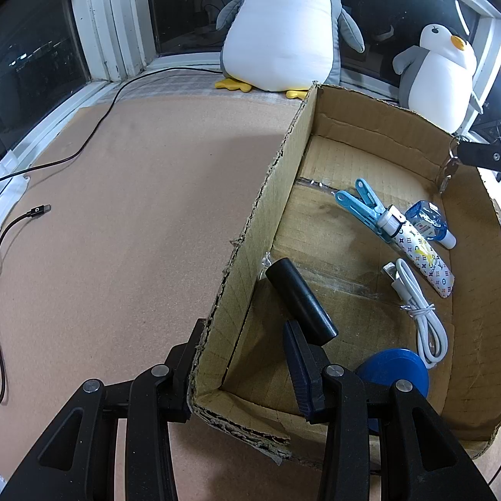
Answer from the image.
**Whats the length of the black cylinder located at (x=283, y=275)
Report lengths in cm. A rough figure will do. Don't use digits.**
Five centimetres

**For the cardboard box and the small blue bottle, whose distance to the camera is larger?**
The cardboard box

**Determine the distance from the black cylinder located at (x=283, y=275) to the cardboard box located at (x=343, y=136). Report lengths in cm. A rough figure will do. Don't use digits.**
Eighteen centimetres

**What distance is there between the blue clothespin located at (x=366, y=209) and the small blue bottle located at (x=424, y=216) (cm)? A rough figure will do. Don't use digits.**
Five centimetres

